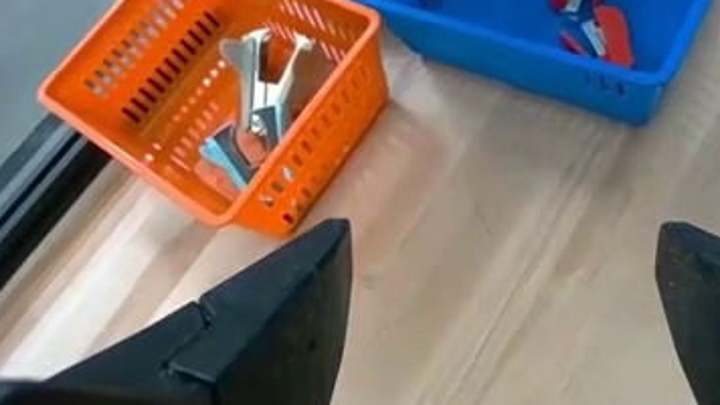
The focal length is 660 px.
[request] camera to the spot at pixel (496, 393) distance pls
(in centimeters) Just the number.
[reply] 25.2
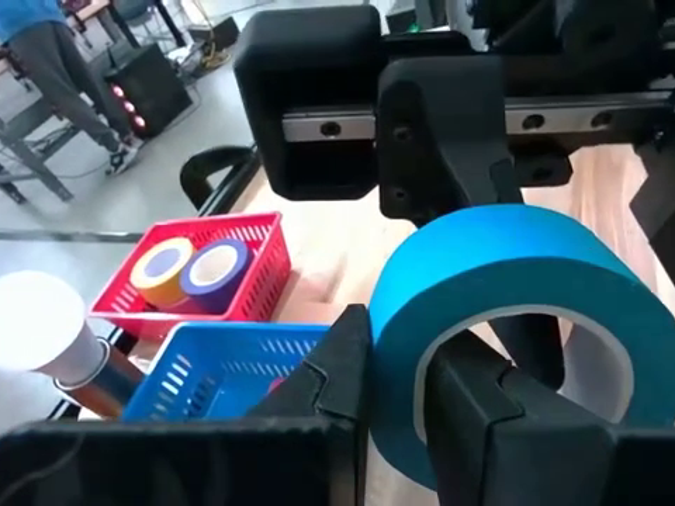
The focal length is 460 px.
[request] camera to the spot at pixel (229, 86) distance pls
(in centimeters) Just the number.
[reply] 354.9
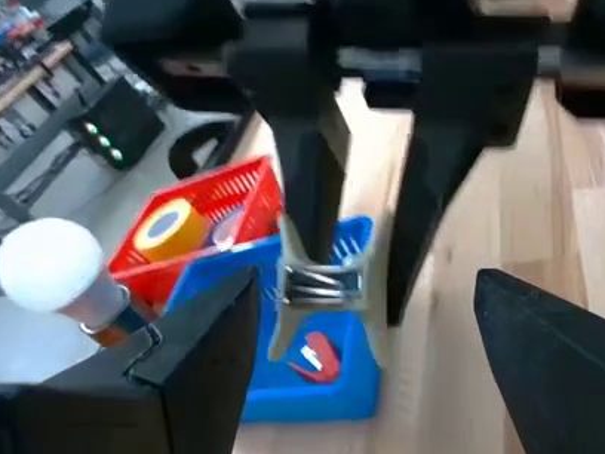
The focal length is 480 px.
[request] camera to the spot at pixel (329, 37) distance pls
(in centimeters) Just the number.
[reply] 15.2
